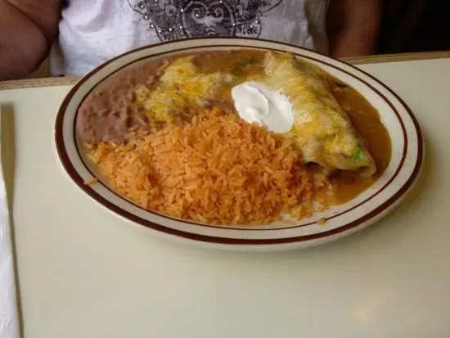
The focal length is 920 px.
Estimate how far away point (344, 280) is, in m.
0.71
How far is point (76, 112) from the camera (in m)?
0.80
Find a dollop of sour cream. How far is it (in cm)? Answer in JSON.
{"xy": [263, 106], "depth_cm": 81.2}
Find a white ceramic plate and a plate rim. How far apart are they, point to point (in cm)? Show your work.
White ceramic plate: at (274, 231), depth ≈ 70.6 cm
Plate rim: at (231, 240), depth ≈ 69.2 cm
Offset across the image ≈ 3.3 cm
Depth offset = 70.6 - 69.2 = 1.4 cm
Straight-line distance = √(offset across the image² + depth offset²) = √(3.3² + 1.4²) = 3.6 cm
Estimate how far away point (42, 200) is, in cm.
75.1
